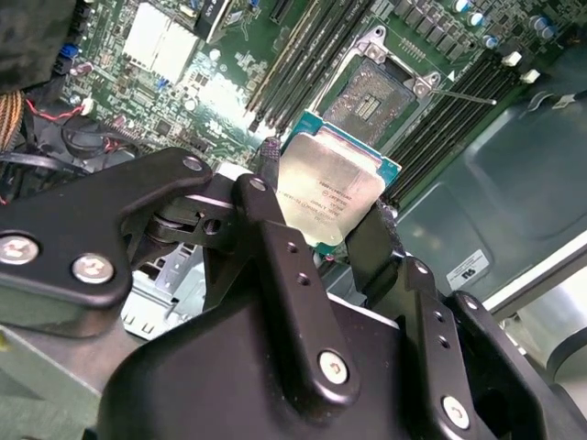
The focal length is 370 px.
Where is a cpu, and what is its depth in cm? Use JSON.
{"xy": [330, 188], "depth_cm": 14.4}
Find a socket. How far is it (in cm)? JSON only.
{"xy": [381, 92], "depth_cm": 28.4}
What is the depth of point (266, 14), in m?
0.262
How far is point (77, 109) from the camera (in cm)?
29.3
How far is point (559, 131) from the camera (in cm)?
23.7
